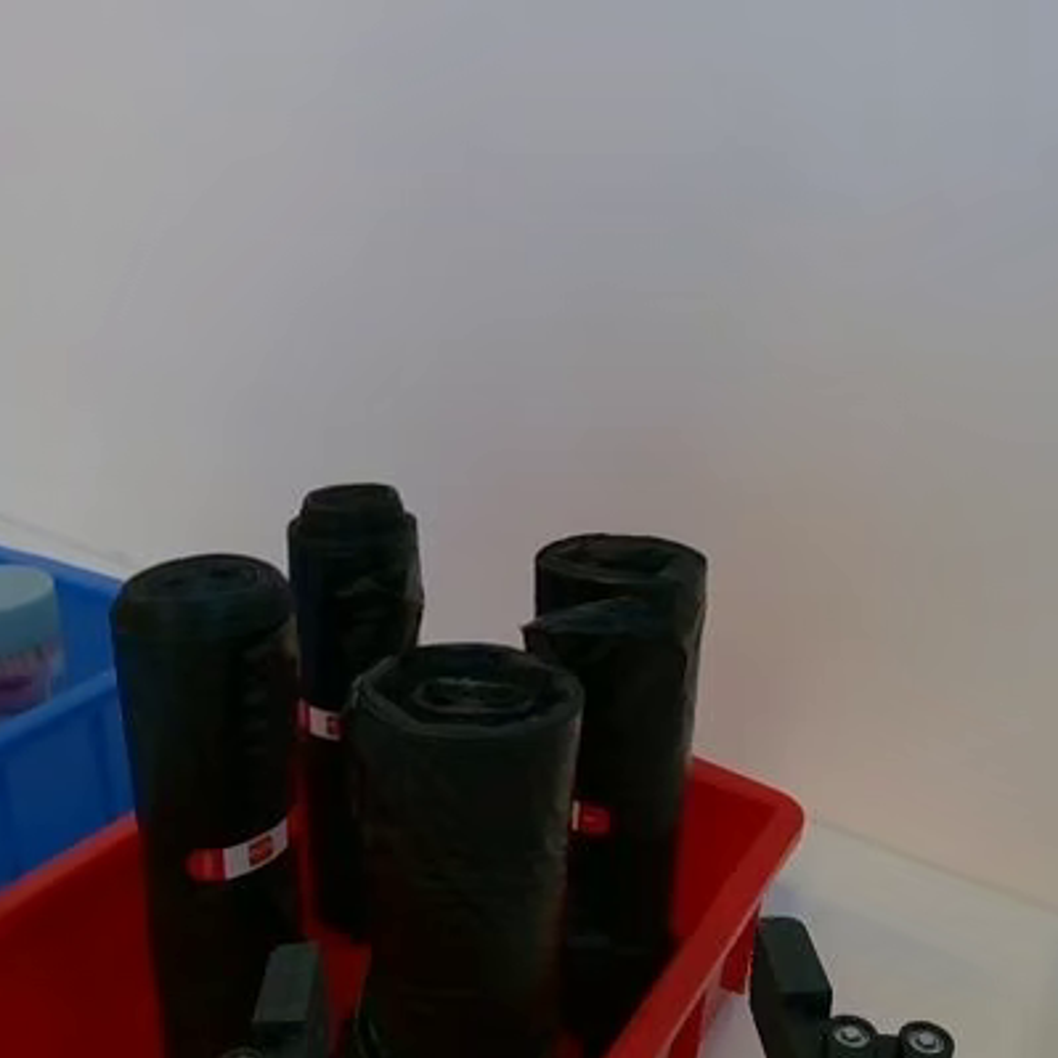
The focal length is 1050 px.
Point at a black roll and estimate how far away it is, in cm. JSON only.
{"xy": [205, 635], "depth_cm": 24.5}
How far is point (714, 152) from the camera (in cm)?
38.1
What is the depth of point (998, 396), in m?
0.356
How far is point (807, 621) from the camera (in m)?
0.425
